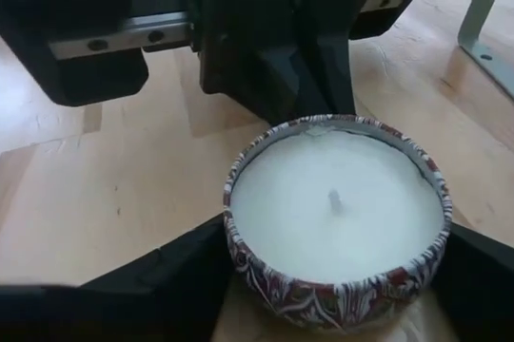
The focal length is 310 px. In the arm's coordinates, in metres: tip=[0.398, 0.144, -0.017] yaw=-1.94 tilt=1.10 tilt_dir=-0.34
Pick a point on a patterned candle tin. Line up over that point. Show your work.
Patterned candle tin: at (336, 220)
Spot straight below the gripper: (331, 223)
Offset right in the image ≈ 0.001 m
Offset up in the image ≈ -0.010 m
Image right, in the arm's axes = (cos(yaw), sin(yaw)) = (cos(-1.94), sin(-1.94)) = (-0.361, -0.933)
Image up, in the arm's axes = (-sin(yaw), cos(yaw)) = (0.933, -0.361)
Move = offset right × image right + offset up × image up = 0.001 × (-0.361, -0.933) + (-0.010) × (0.933, -0.361) = (-0.010, 0.003) m
Target = tip + move = (0.398, 0.144) + (-0.010, 0.003) = (0.388, 0.147) m
Length of the move = √((-0.010)² + 0.003²) = 0.010 m
Lined up before moving (within 0.02 m)? 0.010 < 0.02, so yes
